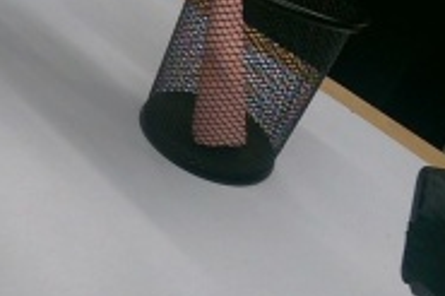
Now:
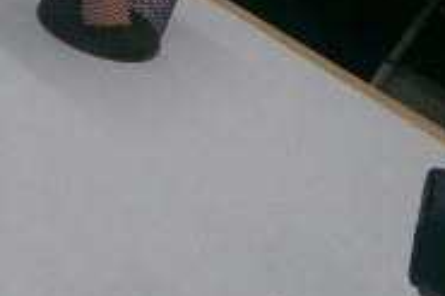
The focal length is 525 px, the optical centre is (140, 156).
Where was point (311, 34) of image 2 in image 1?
[389, 85]
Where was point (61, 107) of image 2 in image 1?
[171, 257]
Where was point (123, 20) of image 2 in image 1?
[239, 140]
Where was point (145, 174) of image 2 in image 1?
out of view
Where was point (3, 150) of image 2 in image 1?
out of view
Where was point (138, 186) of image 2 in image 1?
out of view
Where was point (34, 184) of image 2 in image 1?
out of view
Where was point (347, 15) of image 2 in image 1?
[430, 67]
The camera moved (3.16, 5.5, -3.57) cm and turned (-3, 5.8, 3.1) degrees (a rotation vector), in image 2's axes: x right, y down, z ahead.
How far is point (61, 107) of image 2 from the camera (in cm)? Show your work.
In image 1: (171, 257)
Lens distortion: small
With the camera's turn undone = (171, 257) rotated by (3, -5.8, -3.1) degrees = (122, 228)
Disparity in y = 228 - 107 = 121 px
Pixels from centre = 228 - 156 = 72 px
Depth = (focal length · move down - pixels from centre · move ahead) / disparity = (525 · 5.5 - 72 · (-3.57)) / 121 = (2887.5 - (-257.04)) / 121 = 3144.54 / 121 = 26.0 cm
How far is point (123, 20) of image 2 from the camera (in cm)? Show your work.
In image 1: (239, 140)
Lens distortion: small
With the camera's turn undone = (239, 140) rotated by (3, -5.8, -3.1) degrees = (183, 109)
Disparity in y = 109 - 20 = 89 px
Pixels from centre = 109 - 156 = -47 px
Depth = (focal length · move down - pixels from centre · move ahead) / disparity = (525 · 5.5 - (-47) · (-3.57)) / 89 = (2887.5 - 167.79) / 89 = 2719.71 / 89 = 30.6 cm
